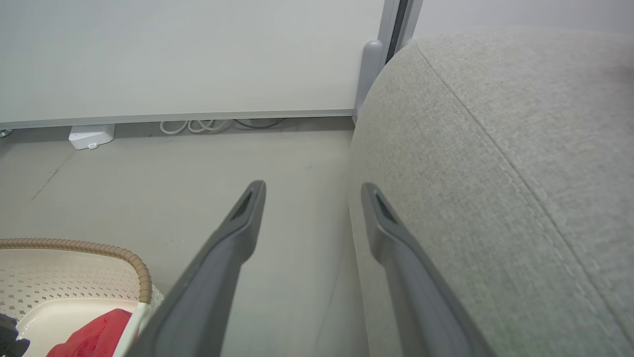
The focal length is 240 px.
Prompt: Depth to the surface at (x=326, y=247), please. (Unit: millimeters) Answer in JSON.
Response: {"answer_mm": 446}

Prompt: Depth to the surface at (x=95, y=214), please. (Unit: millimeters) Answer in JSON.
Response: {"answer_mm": 472}

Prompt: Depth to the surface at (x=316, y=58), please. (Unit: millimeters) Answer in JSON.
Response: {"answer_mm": 506}

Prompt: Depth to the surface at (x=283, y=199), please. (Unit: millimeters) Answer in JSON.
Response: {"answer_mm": 515}

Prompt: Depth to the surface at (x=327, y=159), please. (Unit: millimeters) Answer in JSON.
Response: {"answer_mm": 601}

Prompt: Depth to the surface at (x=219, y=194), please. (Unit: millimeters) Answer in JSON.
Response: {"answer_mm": 518}

